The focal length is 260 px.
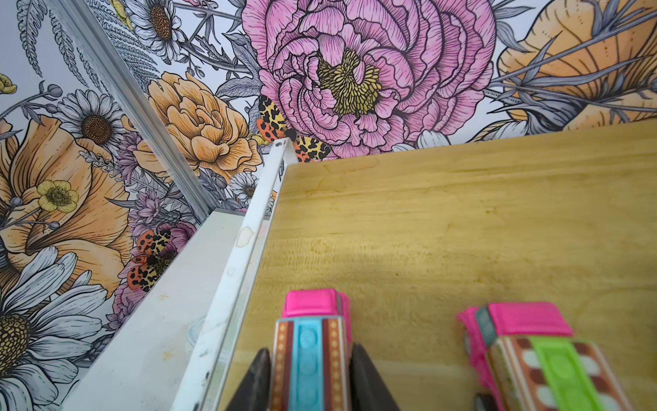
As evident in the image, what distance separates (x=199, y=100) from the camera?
52.0cm

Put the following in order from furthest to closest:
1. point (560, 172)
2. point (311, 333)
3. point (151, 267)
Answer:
1. point (151, 267)
2. point (560, 172)
3. point (311, 333)

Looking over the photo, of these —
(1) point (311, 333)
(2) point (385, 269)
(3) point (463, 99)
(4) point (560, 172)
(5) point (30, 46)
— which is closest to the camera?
(1) point (311, 333)

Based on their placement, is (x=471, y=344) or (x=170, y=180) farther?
(x=170, y=180)

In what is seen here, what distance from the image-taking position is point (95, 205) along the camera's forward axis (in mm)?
517

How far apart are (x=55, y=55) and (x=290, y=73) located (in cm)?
42.9

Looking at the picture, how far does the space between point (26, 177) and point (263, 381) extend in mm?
616

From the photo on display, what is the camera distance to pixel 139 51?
486 mm

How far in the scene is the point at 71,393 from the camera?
502mm

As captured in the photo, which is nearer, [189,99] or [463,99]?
[463,99]

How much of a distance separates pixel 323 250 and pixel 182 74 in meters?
0.509

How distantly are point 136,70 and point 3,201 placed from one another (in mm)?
313

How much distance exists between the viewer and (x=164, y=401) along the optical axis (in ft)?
1.381

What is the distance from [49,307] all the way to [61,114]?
0.340 m

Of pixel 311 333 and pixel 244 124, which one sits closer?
pixel 311 333

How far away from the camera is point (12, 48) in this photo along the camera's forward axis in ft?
1.286

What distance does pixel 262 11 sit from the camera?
0.372m

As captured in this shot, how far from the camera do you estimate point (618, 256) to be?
4.84 inches

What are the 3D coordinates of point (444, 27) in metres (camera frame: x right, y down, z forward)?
(0.133, -0.192, 0.319)

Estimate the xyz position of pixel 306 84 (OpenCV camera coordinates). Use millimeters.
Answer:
(-38, -179, 423)

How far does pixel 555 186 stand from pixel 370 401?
0.507ft

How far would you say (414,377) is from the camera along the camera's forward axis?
0.341 feet

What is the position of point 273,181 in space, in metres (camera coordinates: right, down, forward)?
(-0.036, -0.014, 0.166)
